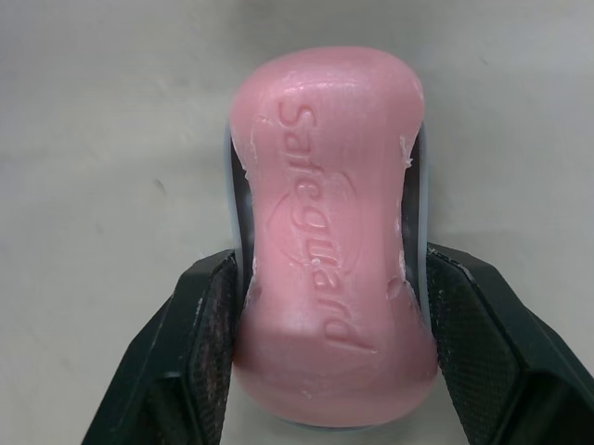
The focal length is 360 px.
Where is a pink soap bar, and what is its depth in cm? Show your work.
Position in the image: (330, 223)
Edges: (320, 49), (339, 426)
Apparent size = √((339 - 320)² + (426 - 49)²) = 377 px
Real size ≈ 8.3 cm
Distance from the camera = focal length · real size / apparent size = 360 · 8.3 / 377 = 7.9 cm
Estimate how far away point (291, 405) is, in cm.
7.8
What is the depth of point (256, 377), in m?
0.08
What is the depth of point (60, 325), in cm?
10.2
